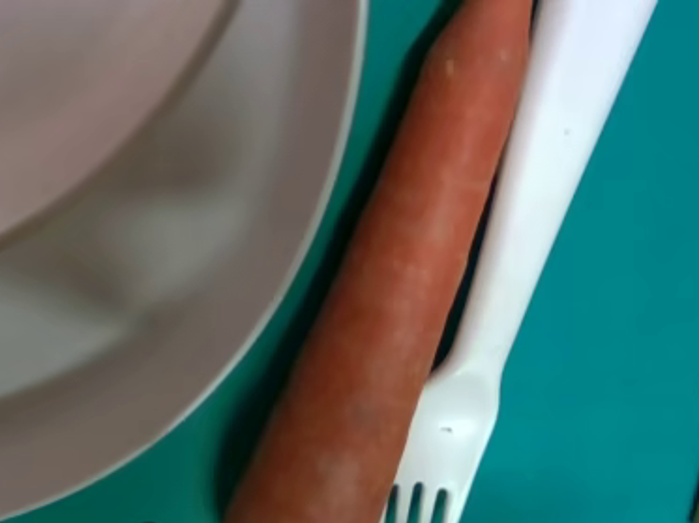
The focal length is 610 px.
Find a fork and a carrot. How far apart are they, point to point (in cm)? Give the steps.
Fork: at (587, 30), depth ~ 9.7 cm
Carrot: at (304, 508), depth ~ 11.6 cm
Difference in the image plane ~ 9.3 cm
Depth difference = 11.6 - 9.7 = 1.9 cm
Total distance = sqrt(difference in the image plane**2 + depth difference**2) = sqrt(9.3**2 + 1.9**2) = 9.5 cm
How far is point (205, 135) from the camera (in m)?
0.105
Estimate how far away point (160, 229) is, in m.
0.112
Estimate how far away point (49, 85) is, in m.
0.102
